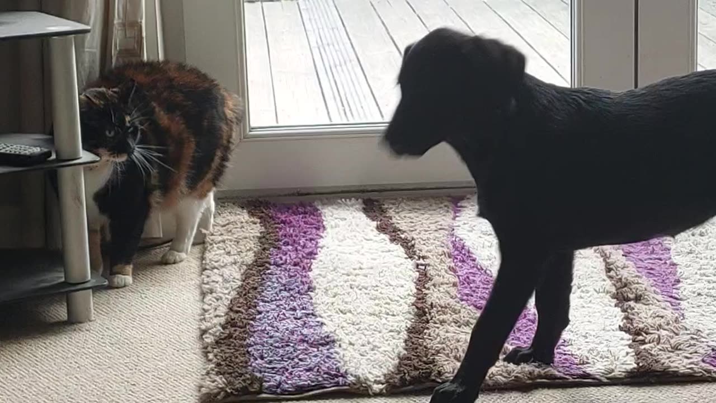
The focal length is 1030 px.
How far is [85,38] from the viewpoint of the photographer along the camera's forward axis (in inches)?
86.4

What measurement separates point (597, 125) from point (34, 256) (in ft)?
4.24

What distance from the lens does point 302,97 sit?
8.82 feet

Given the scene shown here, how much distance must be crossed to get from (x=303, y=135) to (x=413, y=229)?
0.41m

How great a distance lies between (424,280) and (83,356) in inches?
27.3

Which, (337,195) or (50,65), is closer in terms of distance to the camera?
(50,65)

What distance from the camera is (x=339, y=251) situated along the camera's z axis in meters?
2.29

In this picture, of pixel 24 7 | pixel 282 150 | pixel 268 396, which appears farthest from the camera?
pixel 282 150

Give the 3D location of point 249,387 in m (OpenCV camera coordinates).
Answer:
(-0.17, 0.30, 1.64)

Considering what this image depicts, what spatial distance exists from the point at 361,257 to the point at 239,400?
687mm

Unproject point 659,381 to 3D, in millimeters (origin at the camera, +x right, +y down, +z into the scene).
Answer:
(488, 291, 1659)

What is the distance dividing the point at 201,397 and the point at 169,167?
2.17 ft

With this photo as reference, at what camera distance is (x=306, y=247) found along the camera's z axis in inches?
91.0

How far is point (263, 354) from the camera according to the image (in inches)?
69.1

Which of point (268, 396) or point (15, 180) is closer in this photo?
point (268, 396)

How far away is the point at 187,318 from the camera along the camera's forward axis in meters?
1.96

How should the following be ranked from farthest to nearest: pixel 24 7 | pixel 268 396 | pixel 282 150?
pixel 282 150
pixel 24 7
pixel 268 396

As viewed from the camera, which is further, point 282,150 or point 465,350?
point 282,150

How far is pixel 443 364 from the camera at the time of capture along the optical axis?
5.55ft

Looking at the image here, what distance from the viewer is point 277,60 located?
2648 millimetres

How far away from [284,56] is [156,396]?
1.22 m

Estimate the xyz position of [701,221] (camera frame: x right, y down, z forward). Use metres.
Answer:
(0.51, 0.03, 1.52)

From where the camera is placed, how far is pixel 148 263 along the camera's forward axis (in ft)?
7.50
